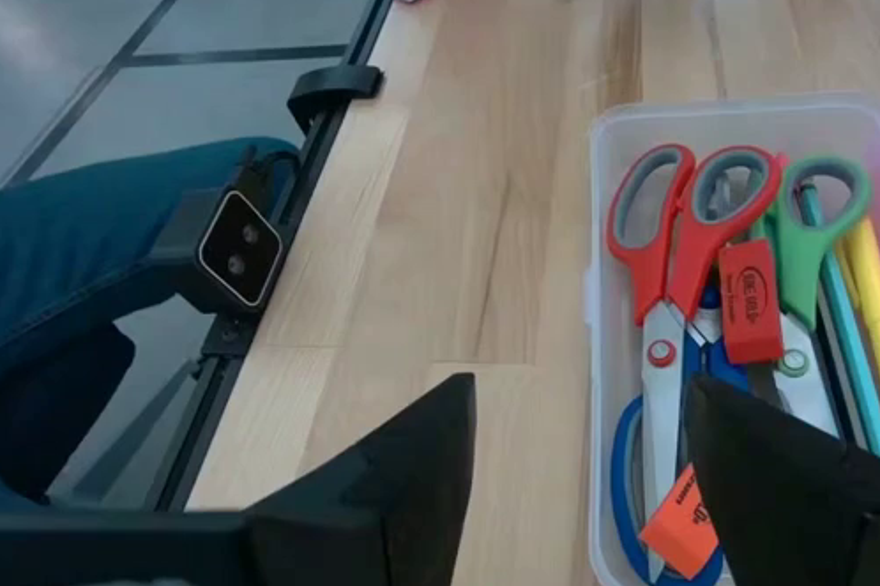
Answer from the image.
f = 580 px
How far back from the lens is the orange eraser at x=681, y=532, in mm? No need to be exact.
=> 179 mm.
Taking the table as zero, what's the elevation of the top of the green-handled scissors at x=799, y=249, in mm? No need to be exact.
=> 23 mm.
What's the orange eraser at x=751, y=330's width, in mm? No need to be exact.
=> 19 mm.
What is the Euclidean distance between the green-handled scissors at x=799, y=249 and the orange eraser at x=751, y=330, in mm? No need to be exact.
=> 46 mm.
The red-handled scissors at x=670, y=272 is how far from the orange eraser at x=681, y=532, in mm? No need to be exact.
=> 105 mm.
